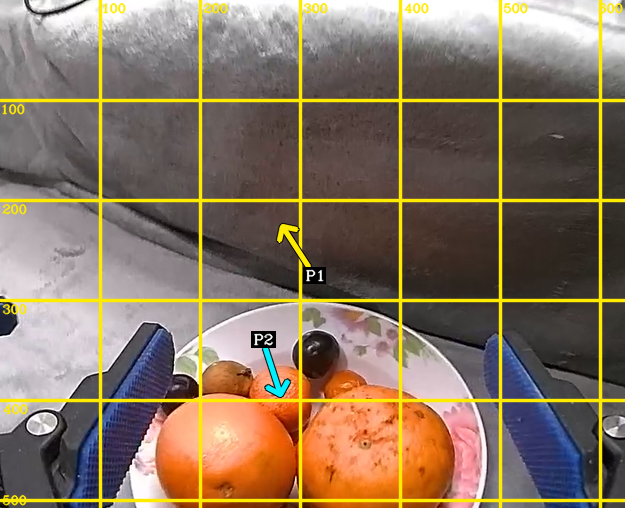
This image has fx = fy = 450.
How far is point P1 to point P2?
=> 0.098 m
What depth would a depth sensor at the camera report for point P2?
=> Depth: 0.223 m.
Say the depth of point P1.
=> Estimated at 0.265 m.
